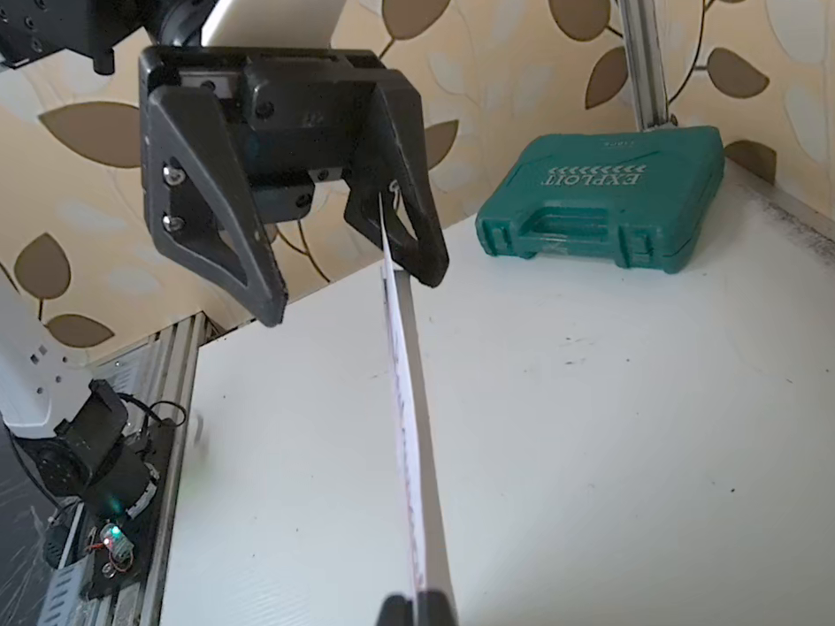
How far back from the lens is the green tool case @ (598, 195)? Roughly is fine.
65 cm or so.
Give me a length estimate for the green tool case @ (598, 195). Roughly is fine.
Roughly 24 cm at its longest.
